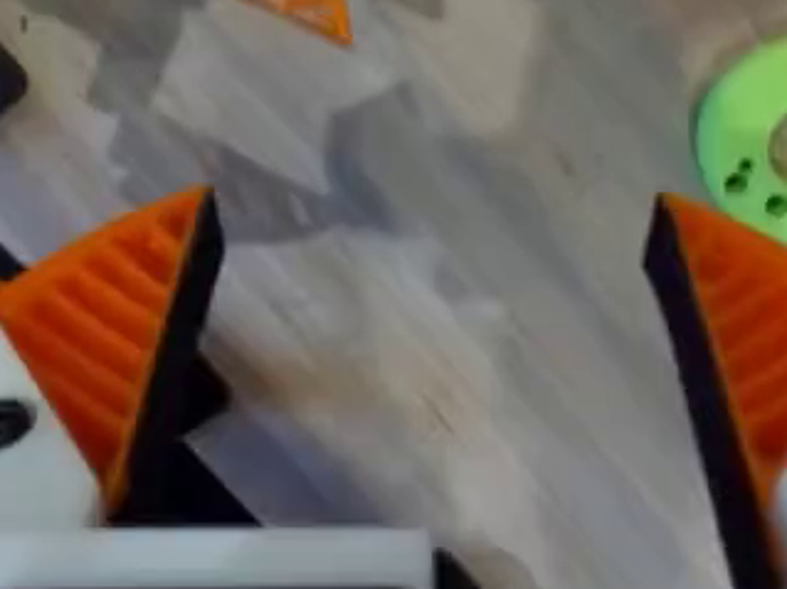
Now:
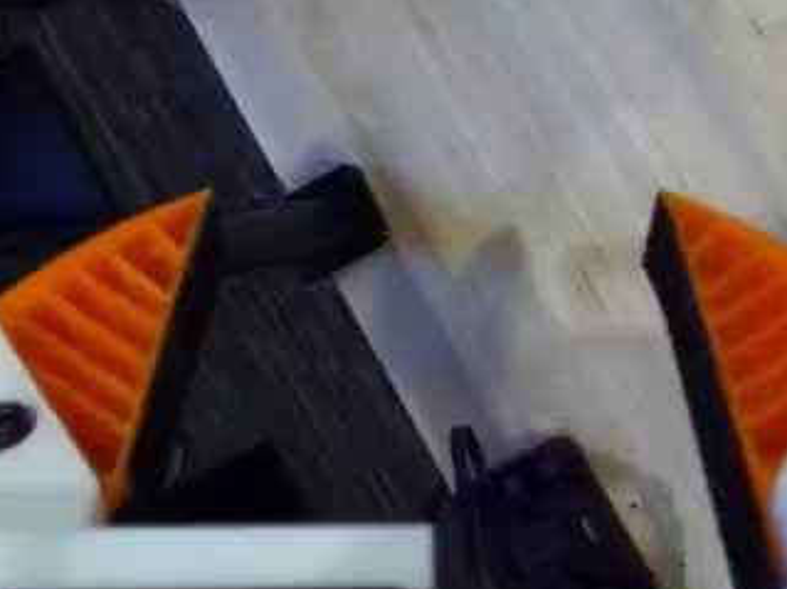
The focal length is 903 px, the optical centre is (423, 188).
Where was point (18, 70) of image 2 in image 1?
out of view
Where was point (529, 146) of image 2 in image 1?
[358, 297]
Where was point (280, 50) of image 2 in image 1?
[73, 224]
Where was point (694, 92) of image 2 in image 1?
[514, 232]
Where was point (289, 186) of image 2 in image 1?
hidden
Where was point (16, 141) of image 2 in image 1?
out of view
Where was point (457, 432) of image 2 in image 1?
hidden
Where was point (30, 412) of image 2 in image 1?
on the gripper
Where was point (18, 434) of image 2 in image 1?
on the gripper
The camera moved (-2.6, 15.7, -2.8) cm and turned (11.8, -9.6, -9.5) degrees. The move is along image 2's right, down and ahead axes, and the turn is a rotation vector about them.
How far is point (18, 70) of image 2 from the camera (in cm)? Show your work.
Match in image 1: out of view, so can't triangulate
Depth by eye ~ 149.0 cm
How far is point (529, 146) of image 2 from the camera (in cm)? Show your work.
Match in image 1: (358, 297)
Lens distortion: small
Without the rotation = (358, 297) rotated by (-11.8, 9.6, 9.5) degrees = (476, 493)
Parallax in y = 493 - 146 = 347 px
Pixels from centre = 493 - 188 = 305 px
Depth = (focal length * move down - pixels from centre * move ahead) / parallax = (903 * 15.7 - 305 * (-2.8)) / 347 = (14177.1 - (-854)) / 347 = 15031.1 / 347 = 43.3 cm
